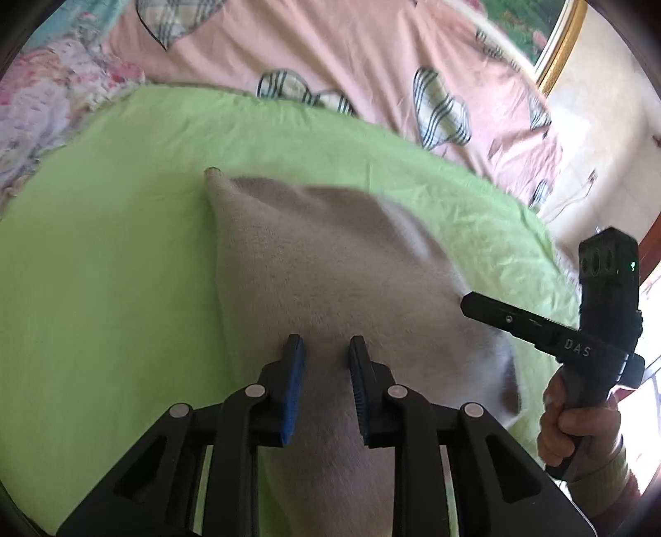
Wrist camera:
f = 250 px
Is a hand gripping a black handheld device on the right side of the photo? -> Yes, a hand is holding a black device on the right.
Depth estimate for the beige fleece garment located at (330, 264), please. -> The depth is 18.6 centimetres.
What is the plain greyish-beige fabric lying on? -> It is lying on a green sheet.
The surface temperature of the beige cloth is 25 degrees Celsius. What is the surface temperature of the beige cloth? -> The surface temperature of the beige cloth is 25 degrees Celsius.
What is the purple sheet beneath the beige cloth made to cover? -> The sheet is green, not purple; it seems to cover a bed.
